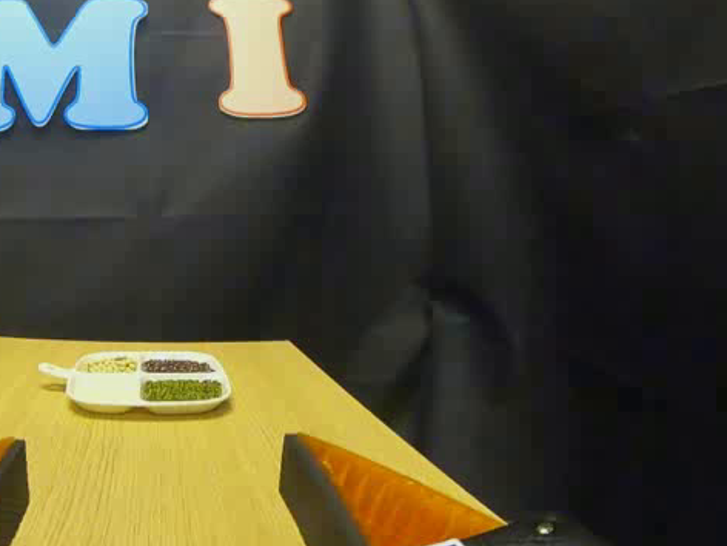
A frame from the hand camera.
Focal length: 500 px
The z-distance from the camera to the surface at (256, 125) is 86.0 cm.
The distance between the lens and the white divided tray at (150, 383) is 40.8 cm.
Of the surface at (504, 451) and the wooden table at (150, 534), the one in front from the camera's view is the wooden table at (150, 534).
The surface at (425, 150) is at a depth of 96.8 cm.
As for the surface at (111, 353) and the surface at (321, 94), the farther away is the surface at (321, 94).
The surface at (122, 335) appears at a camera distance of 77.7 cm.
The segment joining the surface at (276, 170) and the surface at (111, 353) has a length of 53.6 cm.
